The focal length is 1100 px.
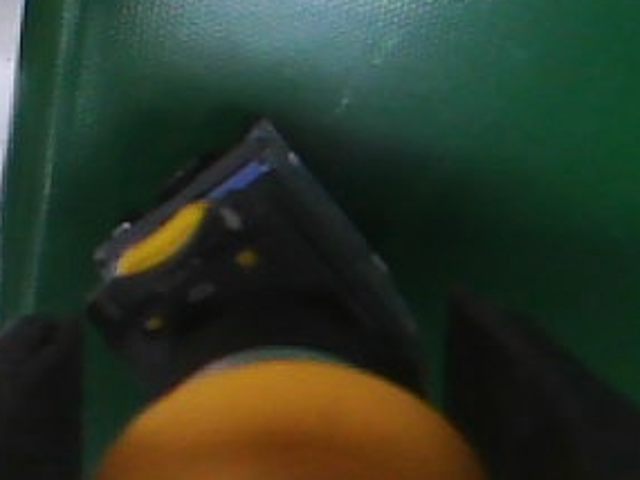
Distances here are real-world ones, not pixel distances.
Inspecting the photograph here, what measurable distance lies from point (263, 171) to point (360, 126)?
0.038 meters

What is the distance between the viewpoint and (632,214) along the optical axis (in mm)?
184

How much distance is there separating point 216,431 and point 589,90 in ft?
0.327

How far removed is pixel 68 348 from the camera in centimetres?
11.5

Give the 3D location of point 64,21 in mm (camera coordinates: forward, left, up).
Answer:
(157, 37, 32)

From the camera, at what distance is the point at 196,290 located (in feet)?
0.446

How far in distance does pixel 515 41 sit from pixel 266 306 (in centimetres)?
6.3

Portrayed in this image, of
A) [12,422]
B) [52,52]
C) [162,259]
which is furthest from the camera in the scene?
[52,52]

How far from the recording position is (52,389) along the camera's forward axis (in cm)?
10.9

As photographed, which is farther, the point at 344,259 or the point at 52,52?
the point at 52,52

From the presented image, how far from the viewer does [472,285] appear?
0.182m

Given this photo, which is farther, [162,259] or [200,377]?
[162,259]

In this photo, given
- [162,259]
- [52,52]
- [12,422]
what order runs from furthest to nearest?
[52,52] → [162,259] → [12,422]

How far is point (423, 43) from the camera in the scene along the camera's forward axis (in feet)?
0.550

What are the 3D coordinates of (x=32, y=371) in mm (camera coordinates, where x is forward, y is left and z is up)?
(106, 28, -13)

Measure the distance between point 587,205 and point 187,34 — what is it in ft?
0.232

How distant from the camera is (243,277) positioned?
13.6 cm

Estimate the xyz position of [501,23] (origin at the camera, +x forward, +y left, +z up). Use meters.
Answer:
(0.169, -0.028, 0.033)

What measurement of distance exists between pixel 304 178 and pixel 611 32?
6.3cm

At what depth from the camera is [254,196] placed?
13.3 centimetres

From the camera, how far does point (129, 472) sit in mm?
102

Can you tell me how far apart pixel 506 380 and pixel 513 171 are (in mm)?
70

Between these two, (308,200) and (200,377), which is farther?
(308,200)
